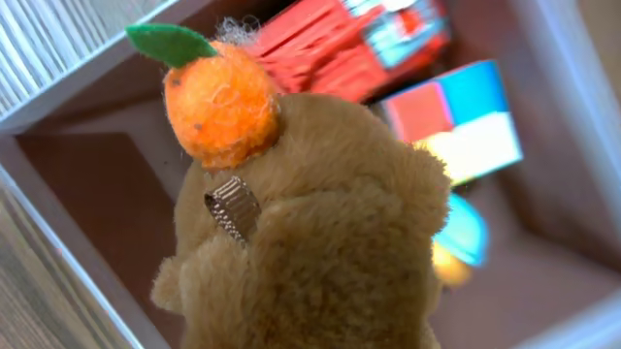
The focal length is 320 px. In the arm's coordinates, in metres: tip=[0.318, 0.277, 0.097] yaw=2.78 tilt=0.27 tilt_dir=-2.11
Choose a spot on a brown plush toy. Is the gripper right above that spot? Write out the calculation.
Brown plush toy: at (321, 242)
Going straight down, the gripper lands at: (302, 234)
Gap right in the image: about 0.001 m
Gap up in the image: about 0.025 m (measured parallel to the ground, though from here the point appears below the landing spot)
Image right, in the arm's axes = (cos(yaw), sin(yaw)) = (cos(2.78), sin(2.78)) = (-0.935, 0.354)
Image up, in the arm's axes = (-sin(yaw), cos(yaw)) = (-0.354, -0.935)
Move = gap right * image right + gap up * image up = 0.001 * (-0.935, 0.354) + 0.025 * (-0.354, -0.935) = (-0.010, -0.023) m
Goal = tip + move = (0.318, 0.277) + (-0.010, -0.023) = (0.308, 0.254) m
Distance to move = sqrt((-0.010)^2 + (-0.023)^2) = 0.025 m
Lined up (within 0.02 m)? 0.025 >= 0.02, so no
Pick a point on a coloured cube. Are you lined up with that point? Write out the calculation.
Coloured cube: at (457, 116)
Going straight down, the gripper lands at: (302, 234)
Gap right in the image: about 0.072 m
Gap up in the image: about 0.053 m
Image right, in the arm's axes = (cos(yaw), sin(yaw)) = (cos(2.78), sin(2.78)) = (-0.935, 0.354)
Image up, in the arm's axes = (-sin(yaw), cos(yaw)) = (-0.354, -0.935)
Move = gap right * image right + gap up * image up = 0.072 * (-0.935, 0.354) + 0.053 * (-0.354, -0.935) = (-0.086, -0.024) m
Goal = tip + move = (0.318, 0.277) + (-0.086, -0.024) = (0.232, 0.253) m
Distance to move = sqrt((-0.086)^2 + (-0.024)^2) = 0.089 m
Lined up (within 0.02 m)? 0.089 >= 0.02, so no
